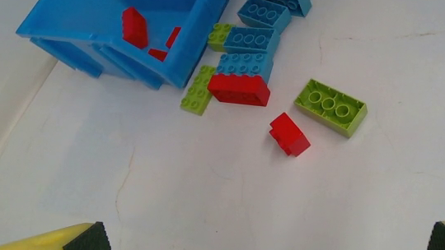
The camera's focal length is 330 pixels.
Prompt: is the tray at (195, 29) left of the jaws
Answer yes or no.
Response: yes

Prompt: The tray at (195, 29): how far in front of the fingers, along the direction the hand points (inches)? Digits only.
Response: 13.1

